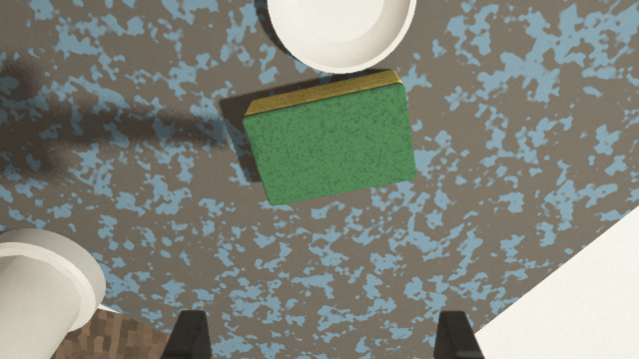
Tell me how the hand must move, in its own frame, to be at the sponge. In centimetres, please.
0.5 cm right, then 1.4 cm up, then 12.9 cm forward
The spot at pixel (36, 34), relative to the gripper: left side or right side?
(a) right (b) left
(b)
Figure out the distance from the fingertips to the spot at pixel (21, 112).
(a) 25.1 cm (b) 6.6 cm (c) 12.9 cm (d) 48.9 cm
(a)
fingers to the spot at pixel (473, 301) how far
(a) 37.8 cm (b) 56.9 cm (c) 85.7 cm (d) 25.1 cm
(d)
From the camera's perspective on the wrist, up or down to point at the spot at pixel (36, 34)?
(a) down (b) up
(b)
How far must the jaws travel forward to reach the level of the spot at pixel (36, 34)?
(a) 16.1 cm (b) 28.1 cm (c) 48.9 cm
(a)
